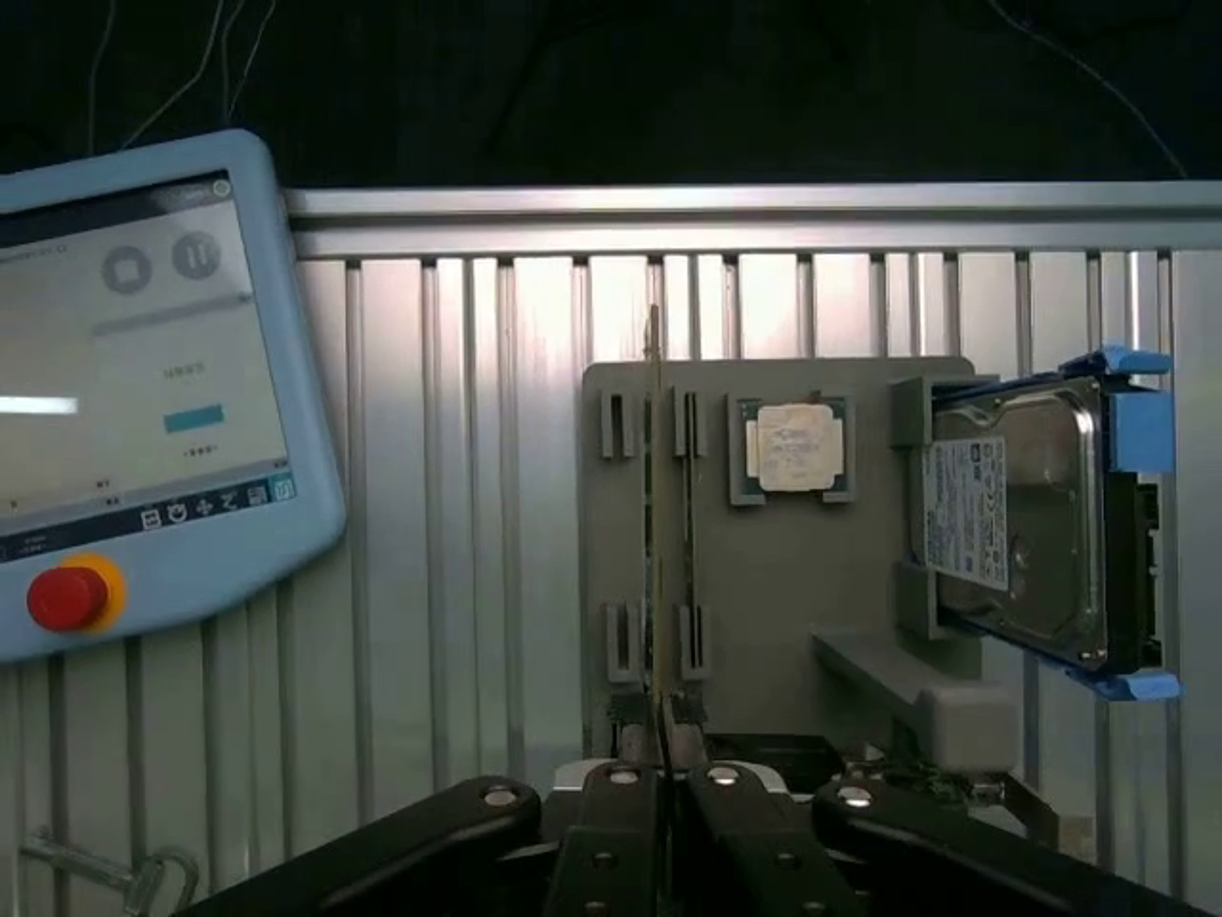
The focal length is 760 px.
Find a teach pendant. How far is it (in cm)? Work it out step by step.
Location: (134, 381)
Edges: (88, 160), (181, 623)
Size in pixels = sqrt((181 - 88)**2 + (623 - 160)**2) = 472 px
Physical size ~ 22.8 cm
Depth = focal length * physical size / size in pixels = 760 * 22.8 / 472 = 36.7 cm
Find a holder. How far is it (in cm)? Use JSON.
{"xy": [766, 614], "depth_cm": 39.0}
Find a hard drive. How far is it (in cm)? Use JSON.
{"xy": [1032, 514], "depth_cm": 28.0}
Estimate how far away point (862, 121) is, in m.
1.213
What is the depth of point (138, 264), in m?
0.362
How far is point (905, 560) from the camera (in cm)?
39.2
